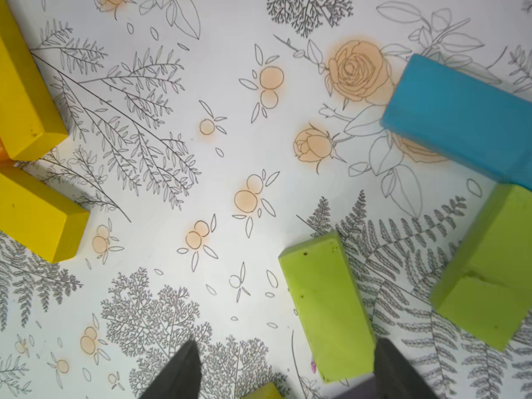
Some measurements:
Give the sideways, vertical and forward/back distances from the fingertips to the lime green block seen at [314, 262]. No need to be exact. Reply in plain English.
1 cm to the right, 0 cm up and 4 cm forward to get there.
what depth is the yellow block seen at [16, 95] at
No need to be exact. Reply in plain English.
Approximately 16 cm.
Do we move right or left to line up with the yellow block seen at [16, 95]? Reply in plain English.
For the yellow block seen at [16, 95], it's left.
